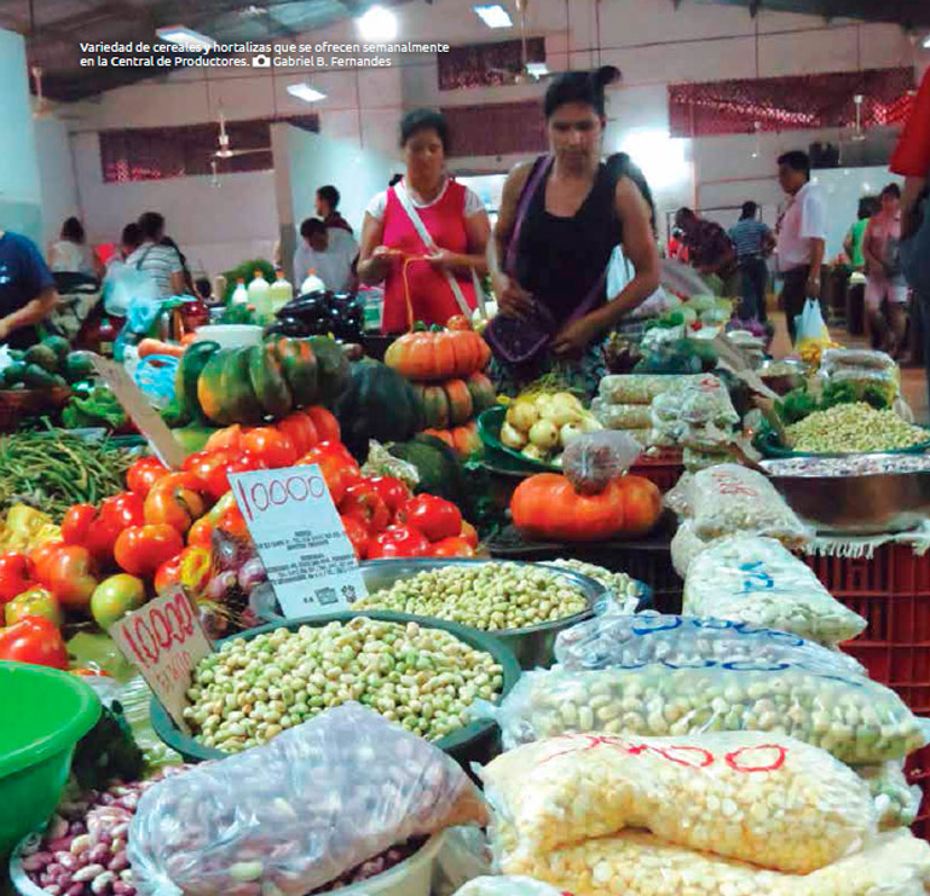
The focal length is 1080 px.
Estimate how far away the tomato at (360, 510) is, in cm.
201.8
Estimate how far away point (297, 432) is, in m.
2.455
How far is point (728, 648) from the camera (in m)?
1.028
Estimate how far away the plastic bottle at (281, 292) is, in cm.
687.5
